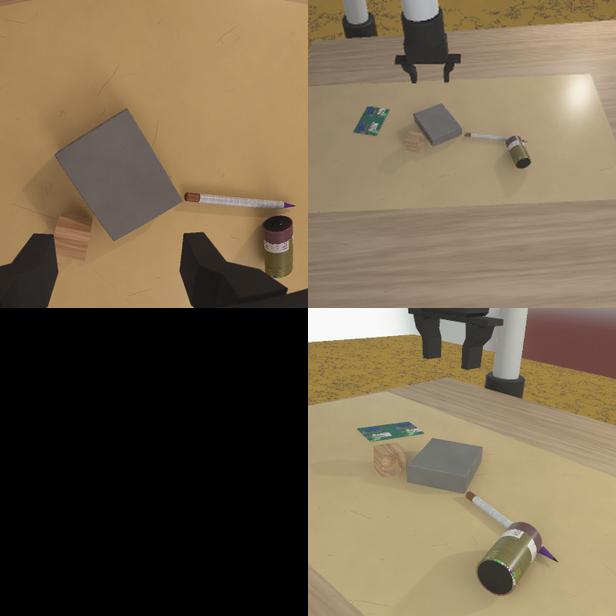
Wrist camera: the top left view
The gap between the jaw tips and the box near 118,175 is about 0.111 m.
Measured along the approach axis, the fingertips are short of the pen by 0.127 m.
To line the gripper up with the pen, it needs to move 0.111 m right.
